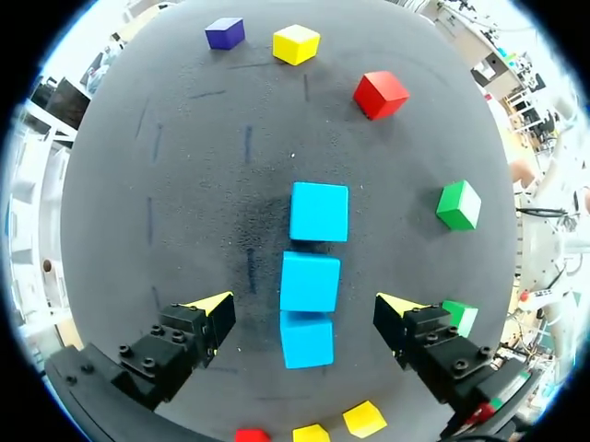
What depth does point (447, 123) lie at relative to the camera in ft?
0.499

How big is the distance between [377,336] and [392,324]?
69mm

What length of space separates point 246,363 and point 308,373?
0.050 m

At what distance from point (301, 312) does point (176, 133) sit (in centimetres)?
16.6

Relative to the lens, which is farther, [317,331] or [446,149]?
[446,149]

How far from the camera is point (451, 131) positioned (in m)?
0.152

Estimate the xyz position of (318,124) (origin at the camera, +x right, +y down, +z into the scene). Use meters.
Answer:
(0.011, -0.076, 0.134)

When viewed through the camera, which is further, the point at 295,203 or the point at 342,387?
the point at 342,387

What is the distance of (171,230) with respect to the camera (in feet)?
0.387

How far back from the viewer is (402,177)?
13.9 centimetres

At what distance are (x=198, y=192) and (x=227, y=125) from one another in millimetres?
56

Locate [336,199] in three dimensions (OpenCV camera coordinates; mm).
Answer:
(17, -14, 101)

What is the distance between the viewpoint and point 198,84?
12.5 centimetres

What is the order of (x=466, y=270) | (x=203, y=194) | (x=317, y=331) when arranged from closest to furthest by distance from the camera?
1. (x=317, y=331)
2. (x=203, y=194)
3. (x=466, y=270)

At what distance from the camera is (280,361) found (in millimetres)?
121

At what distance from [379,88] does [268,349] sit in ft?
0.688

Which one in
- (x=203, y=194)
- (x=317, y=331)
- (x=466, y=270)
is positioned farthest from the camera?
(x=466, y=270)

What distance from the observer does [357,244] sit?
0.131 m

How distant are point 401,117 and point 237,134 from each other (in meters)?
0.145

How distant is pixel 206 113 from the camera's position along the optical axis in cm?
12.5

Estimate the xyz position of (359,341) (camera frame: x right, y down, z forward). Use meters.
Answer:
(0.043, 0.091, 0.128)

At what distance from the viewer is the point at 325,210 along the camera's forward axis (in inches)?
3.95
